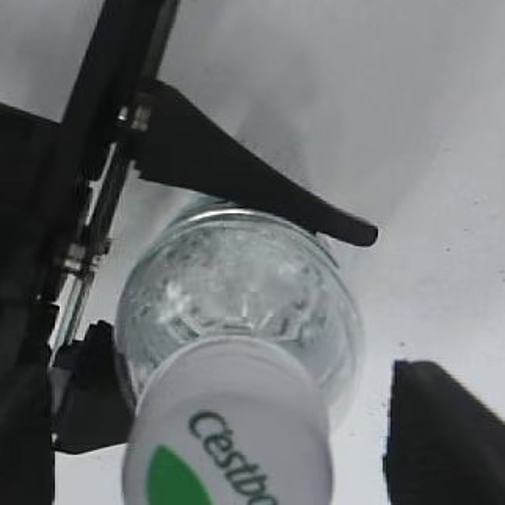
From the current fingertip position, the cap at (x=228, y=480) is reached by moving 0.0 inches right, 0.2 inches down and 0.3 inches back.
